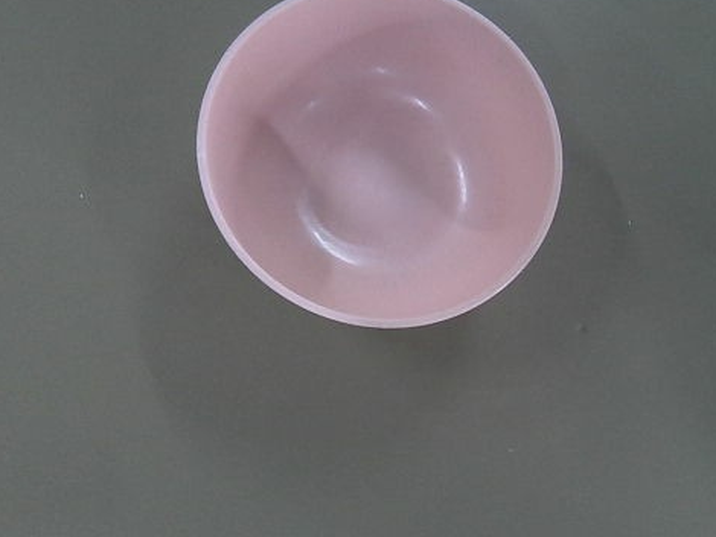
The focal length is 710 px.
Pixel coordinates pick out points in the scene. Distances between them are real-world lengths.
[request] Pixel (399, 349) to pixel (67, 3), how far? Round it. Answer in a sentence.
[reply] A straight line from pixel (399, 349) to pixel (67, 3) would be 21 centimeters long.
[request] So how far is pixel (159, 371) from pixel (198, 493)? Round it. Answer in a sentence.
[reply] The direct distance between pixel (159, 371) and pixel (198, 493) works out to 5 centimeters.
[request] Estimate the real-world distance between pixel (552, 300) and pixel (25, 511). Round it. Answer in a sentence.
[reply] Taking depth into account, pixel (552, 300) and pixel (25, 511) are 22 centimeters apart.
